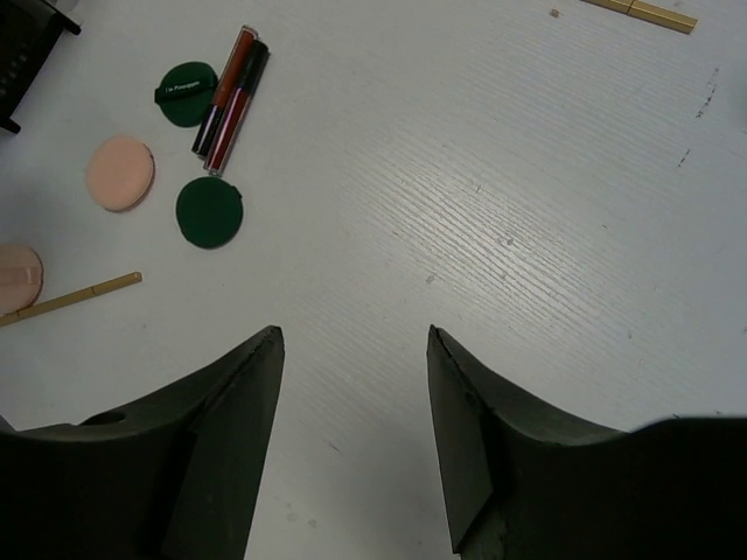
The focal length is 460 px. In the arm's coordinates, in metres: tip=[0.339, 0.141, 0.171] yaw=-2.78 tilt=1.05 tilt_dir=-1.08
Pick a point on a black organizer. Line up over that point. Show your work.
Black organizer: pixel (32, 23)
Spot straight below the gripper: (414, 346)
Offset right in the image ≈ -0.310 m
Offset up in the image ≈ 0.260 m
Image right, in the arm's axes = (cos(yaw), sin(yaw)) = (cos(-2.78), sin(-2.78)) = (-0.935, -0.354)
Image up, in the arm's axes = (-sin(yaw), cos(yaw)) = (0.354, -0.935)
Move = offset right × image right + offset up × image up = -0.310 × (-0.935, -0.354) + 0.260 × (0.354, -0.935) = (0.382, -0.133) m
Target = tip + move = (0.339, 0.141) + (0.382, -0.133) = (0.721, 0.008) m
Distance to move = √(0.382² + (-0.133)²) = 0.404 m
Already lined up (within 0.02 m)? 0.404 ≥ 0.02, so no
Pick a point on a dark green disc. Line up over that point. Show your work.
Dark green disc: pixel (208, 204)
Spot straight below the gripper: (414, 346)
Offset right in the image ≈ -0.153 m
Offset up in the image ≈ 0.104 m
Image right, in the arm's axes = (cos(yaw), sin(yaw)) = (cos(-2.78), sin(-2.78)) = (-0.935, -0.354)
Image up, in the arm's axes = (-sin(yaw), cos(yaw)) = (0.354, -0.935)
Move = offset right × image right + offset up × image up = -0.153 × (-0.935, -0.354) + 0.104 × (0.354, -0.935) = (0.180, -0.043) m
Target = tip + move = (0.339, 0.141) + (0.180, -0.043) = (0.519, 0.098) m
Distance to move = √(0.180² + (-0.043)²) = 0.185 m
Already lined up (within 0.02 m)? 0.185 ≥ 0.02, so no
